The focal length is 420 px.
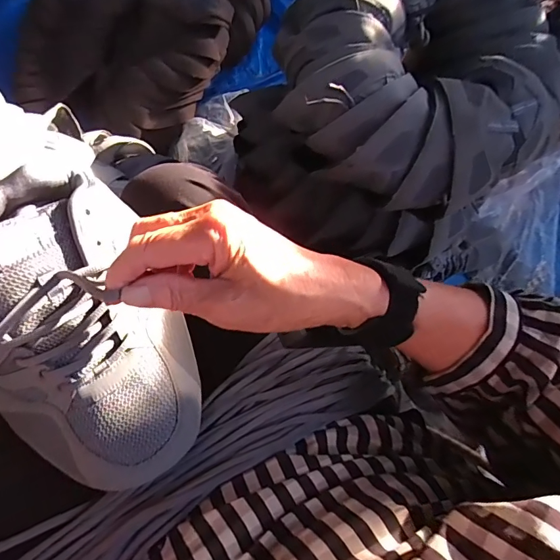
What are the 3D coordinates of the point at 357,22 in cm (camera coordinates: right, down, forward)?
(9.1, -30.2, 47.9)

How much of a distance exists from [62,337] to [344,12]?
0.470 meters

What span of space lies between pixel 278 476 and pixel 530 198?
2.279 feet

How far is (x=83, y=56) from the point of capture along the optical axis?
0.790m

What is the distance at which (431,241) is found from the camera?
591mm

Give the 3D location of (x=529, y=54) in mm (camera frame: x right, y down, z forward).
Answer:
(310, -282, 527)

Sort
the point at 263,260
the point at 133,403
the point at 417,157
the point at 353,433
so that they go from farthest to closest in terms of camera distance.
the point at 417,157 > the point at 353,433 > the point at 133,403 > the point at 263,260

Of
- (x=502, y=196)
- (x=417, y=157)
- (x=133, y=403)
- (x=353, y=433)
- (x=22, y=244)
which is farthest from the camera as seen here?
(x=502, y=196)

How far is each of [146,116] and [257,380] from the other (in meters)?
0.635

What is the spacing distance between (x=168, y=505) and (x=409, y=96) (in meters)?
0.448

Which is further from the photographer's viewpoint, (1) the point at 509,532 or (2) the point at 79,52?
(2) the point at 79,52

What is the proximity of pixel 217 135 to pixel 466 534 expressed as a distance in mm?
764

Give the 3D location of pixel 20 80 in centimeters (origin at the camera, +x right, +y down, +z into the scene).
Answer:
(-49.8, -38.2, 74.7)

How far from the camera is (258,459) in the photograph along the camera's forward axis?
32.0 cm

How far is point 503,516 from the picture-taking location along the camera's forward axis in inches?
8.91

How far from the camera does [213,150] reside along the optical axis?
2.728 ft

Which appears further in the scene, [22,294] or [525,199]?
[525,199]

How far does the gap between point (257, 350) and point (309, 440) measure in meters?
0.082

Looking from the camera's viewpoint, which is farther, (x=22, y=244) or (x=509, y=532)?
(x=22, y=244)

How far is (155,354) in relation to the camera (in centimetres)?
30.5

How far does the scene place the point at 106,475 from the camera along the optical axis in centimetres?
28.7

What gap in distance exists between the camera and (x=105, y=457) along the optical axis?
28.1 cm

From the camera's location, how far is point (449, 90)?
18.10 inches
